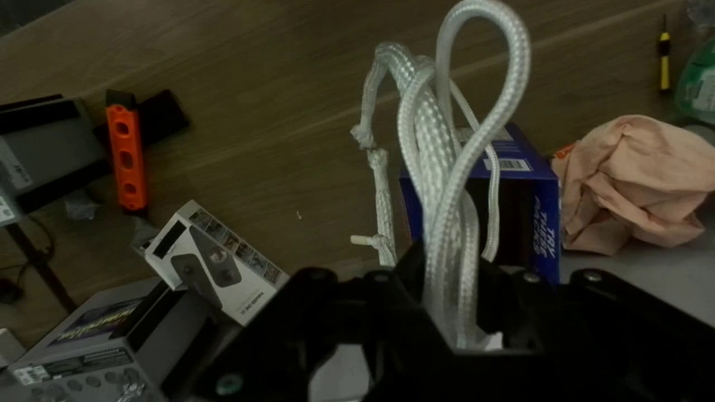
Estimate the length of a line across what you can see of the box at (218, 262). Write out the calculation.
Actual span: about 12.0 cm
Edges: (196, 290), (239, 237)
Apparent span = sqrt((239 - 196)^2 + (290 - 237)^2) = 68 px
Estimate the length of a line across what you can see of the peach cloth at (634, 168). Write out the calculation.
Actual span: about 18.7 cm
Edges: (627, 116), (644, 241)
Apparent span = sqrt((644 - 627)^2 + (241 - 116)^2) = 126 px
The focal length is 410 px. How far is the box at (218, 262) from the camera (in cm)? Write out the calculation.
Depth = focal length * actual span / apparent span = 410 * 12.0 / 68 = 72.4 cm
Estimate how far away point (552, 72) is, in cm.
58.6
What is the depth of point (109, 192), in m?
0.740
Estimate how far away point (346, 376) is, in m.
0.599
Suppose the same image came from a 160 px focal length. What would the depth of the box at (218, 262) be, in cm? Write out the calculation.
Depth = focal length * actual span / apparent span = 160 * 12.0 / 68 = 28.2 cm
